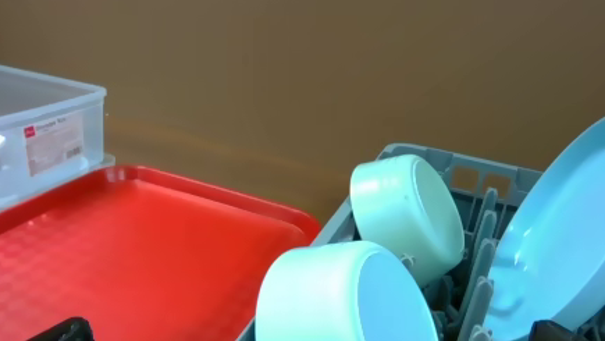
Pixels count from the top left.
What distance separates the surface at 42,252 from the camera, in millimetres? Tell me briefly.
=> The surface at 42,252 has a depth from the camera of 422 millimetres.
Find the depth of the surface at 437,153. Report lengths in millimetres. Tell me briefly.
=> The surface at 437,153 lies at roughly 490 millimetres from the camera.
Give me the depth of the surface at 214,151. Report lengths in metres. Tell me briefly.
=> Along the camera's viewing axis, the surface at 214,151 is 0.697 metres out.
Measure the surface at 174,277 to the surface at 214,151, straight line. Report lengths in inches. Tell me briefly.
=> The distance from the surface at 174,277 to the surface at 214,151 is 12.5 inches.
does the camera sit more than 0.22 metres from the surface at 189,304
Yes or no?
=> yes
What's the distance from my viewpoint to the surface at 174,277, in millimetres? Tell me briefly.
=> From where the picture was taken, the surface at 174,277 is about 406 millimetres away.
